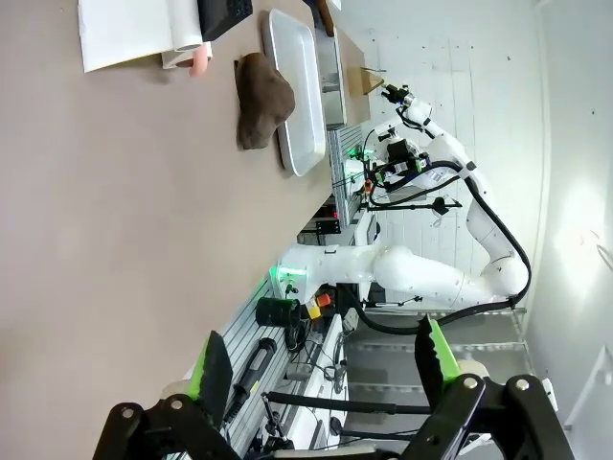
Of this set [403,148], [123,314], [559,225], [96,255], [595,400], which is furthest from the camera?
[559,225]

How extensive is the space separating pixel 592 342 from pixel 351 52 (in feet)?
9.885

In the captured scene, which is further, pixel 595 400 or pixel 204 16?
pixel 595 400

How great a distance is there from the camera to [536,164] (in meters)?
3.367

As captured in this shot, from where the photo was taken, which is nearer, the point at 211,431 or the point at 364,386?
the point at 211,431

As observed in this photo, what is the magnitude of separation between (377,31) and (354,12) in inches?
14.32

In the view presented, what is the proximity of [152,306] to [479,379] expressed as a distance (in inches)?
13.14

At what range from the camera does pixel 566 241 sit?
2.867 meters

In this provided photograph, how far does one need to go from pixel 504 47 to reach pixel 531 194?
1.744 meters

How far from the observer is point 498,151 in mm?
3492

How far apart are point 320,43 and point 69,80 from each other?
4090 millimetres

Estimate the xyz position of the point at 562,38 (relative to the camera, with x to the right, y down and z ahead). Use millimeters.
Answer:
(2440, -2041, 2283)

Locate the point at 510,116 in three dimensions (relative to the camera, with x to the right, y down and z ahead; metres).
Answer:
(2.243, -1.487, 3.283)

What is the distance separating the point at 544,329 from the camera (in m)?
3.256

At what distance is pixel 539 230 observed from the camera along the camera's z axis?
3.608m

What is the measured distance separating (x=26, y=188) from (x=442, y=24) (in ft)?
13.768

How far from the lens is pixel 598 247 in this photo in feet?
7.203

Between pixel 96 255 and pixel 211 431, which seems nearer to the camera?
pixel 211 431

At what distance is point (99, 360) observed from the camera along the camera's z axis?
26.4cm

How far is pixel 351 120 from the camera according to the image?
2123mm

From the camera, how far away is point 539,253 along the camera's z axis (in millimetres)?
3688

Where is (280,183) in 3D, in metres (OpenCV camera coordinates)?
(-0.067, -0.131, 0.693)

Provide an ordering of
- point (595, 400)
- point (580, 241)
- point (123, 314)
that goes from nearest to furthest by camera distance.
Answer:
point (123, 314), point (595, 400), point (580, 241)
